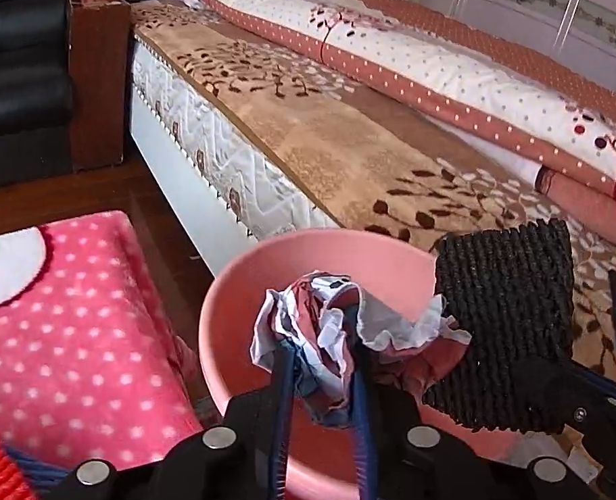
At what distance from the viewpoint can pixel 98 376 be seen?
218 millimetres

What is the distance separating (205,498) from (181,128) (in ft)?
2.815

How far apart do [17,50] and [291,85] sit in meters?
1.123

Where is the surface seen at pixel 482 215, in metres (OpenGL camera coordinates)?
(0.193, 0.039, -0.433)

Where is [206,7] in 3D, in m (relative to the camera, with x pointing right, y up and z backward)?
(-0.345, 0.811, -1.196)

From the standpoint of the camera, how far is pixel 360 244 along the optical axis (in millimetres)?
341

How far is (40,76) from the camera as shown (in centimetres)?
94.1

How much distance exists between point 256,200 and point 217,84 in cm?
23.1

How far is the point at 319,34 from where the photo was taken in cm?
78.1

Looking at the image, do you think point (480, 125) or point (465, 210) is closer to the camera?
point (465, 210)

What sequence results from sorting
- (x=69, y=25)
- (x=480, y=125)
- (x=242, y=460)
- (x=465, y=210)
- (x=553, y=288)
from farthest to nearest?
(x=69, y=25), (x=480, y=125), (x=465, y=210), (x=553, y=288), (x=242, y=460)

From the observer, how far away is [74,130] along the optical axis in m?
1.082

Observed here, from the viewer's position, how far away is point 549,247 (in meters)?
0.165

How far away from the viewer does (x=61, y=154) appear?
3.600ft

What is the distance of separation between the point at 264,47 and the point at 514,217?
693mm

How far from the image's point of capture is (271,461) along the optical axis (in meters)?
0.075

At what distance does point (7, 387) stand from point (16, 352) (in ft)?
0.088

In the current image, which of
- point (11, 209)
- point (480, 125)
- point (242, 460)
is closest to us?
point (242, 460)

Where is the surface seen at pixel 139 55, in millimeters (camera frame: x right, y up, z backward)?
(-485, 554, -1031)

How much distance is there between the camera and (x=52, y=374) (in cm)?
21.2

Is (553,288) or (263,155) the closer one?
(553,288)

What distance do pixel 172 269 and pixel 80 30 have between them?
725 millimetres

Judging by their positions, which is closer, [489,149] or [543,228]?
[543,228]
